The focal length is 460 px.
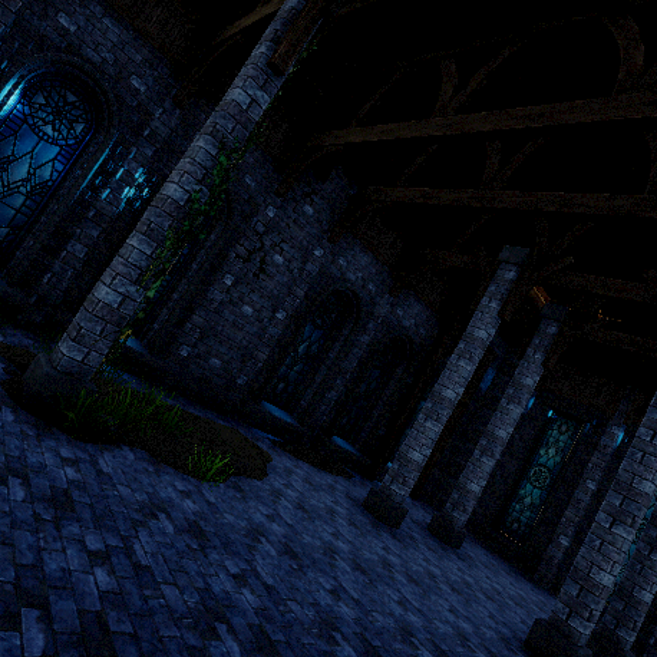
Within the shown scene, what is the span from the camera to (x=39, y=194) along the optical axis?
8314 mm

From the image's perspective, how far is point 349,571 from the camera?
6.55 meters

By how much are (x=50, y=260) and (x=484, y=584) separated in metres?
11.4

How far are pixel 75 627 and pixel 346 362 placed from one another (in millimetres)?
11162

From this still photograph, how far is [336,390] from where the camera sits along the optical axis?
546 inches

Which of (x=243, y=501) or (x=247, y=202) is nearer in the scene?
(x=243, y=501)

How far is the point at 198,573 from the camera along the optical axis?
4254 mm

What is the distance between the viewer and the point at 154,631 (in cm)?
324

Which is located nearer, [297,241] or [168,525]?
[168,525]

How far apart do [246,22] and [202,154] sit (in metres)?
3.64

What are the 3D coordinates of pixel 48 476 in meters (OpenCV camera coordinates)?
(-2.63, 1.37, 4.23)

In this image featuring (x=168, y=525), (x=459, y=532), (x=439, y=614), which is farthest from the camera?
(x=459, y=532)

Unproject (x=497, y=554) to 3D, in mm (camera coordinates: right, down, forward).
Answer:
(5621, 7558, 16328)

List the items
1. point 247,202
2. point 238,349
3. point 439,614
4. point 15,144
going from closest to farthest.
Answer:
1. point 439,614
2. point 15,144
3. point 247,202
4. point 238,349

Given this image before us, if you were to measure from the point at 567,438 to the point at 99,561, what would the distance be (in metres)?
16.9

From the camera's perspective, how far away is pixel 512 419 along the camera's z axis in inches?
516

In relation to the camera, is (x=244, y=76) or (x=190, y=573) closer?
(x=190, y=573)

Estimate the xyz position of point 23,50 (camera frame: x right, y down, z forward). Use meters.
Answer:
(-5.20, -4.74, 7.27)

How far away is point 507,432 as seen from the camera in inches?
516

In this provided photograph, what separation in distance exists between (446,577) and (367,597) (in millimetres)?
4034

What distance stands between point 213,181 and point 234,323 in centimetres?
552

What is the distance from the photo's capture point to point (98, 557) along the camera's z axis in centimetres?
360

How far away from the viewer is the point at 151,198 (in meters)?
9.00
